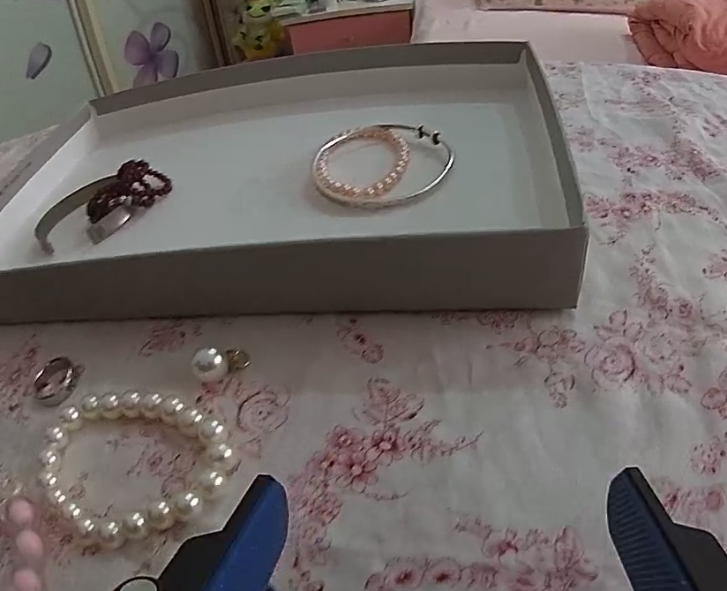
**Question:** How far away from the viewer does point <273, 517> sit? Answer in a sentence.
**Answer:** Point <273, 517> sits 4.0 inches from the camera.

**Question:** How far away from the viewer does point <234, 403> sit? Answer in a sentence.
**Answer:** Point <234, 403> sits 6.9 inches from the camera.

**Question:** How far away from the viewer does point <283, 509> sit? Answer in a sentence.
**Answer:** Point <283, 509> sits 4.2 inches from the camera.

